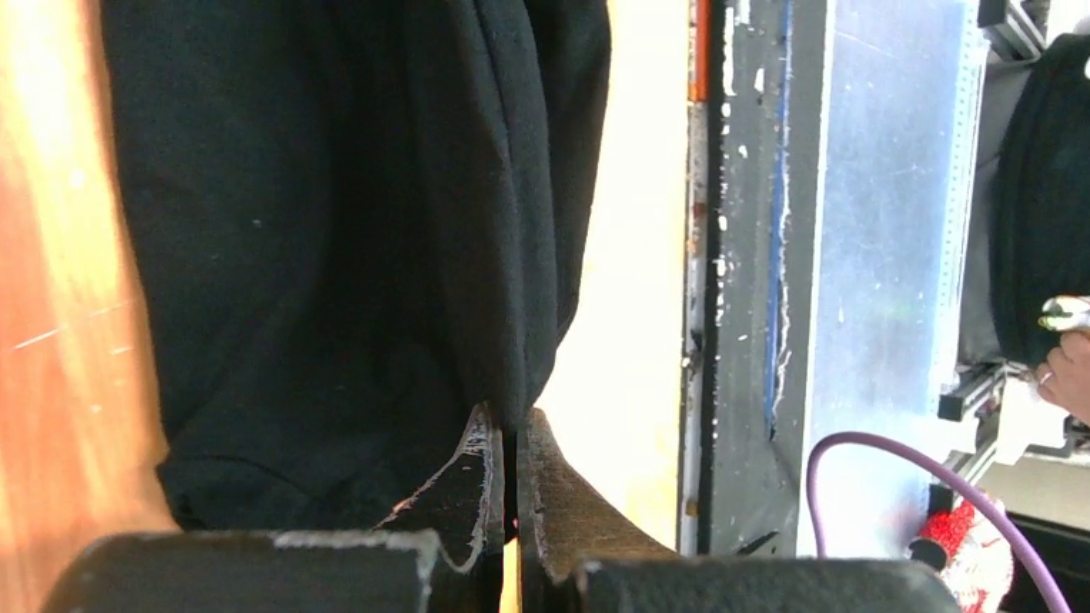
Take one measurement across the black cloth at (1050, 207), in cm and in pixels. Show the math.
True span ≈ 36.5 cm
Opposite edges: (1050, 47), (1050, 349)
Span in the image = 349 − 47 = 302 px
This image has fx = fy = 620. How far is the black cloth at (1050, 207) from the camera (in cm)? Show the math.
Depth = focal length × true span / span in the image = 620 × 36.5 / 302 = 74.9 cm
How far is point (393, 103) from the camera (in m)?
0.17
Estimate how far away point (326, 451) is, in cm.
18.4
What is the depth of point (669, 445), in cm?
32.5
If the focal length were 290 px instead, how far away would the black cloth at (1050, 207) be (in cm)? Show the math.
Depth = focal length × true span / span in the image = 290 × 36.5 / 302 = 35.0 cm
